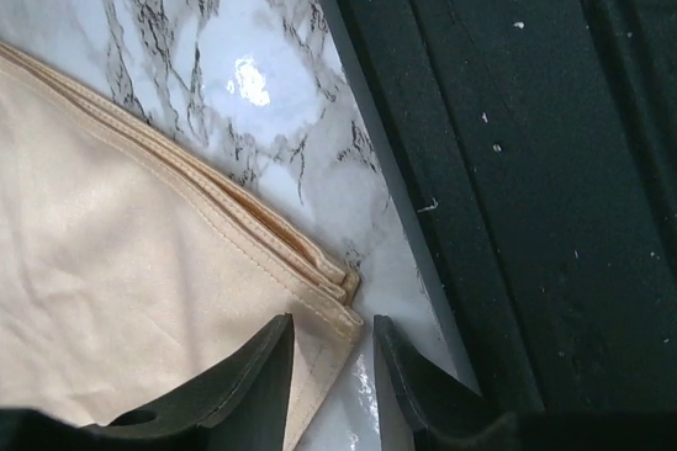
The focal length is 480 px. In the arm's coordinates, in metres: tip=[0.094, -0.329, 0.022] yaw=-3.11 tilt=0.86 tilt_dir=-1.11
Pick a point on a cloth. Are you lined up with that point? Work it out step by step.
Cloth: at (117, 266)
Spot straight below the gripper: (339, 324)
Error right in the picture ≈ -0.104 m
Error up in the picture ≈ 0.013 m
Picture right, in the arm's axes = (cos(yaw), sin(yaw)) = (cos(-3.11), sin(-3.11)) = (-1.000, -0.032)
Picture up, in the arm's axes = (-sin(yaw), cos(yaw)) = (0.032, -1.000)
Move = error right · picture right + error up · picture up = -0.104 · (-1.000, -0.032) + 0.013 · (0.032, -1.000) = (0.104, -0.010) m
New position = tip + move = (0.094, -0.329) + (0.104, -0.010) = (0.198, -0.339) m
Distance to move = √(0.104² + (-0.010)²) = 0.104 m
Lined up (within 0.02 m)? 0.104 ≥ 0.02, so no
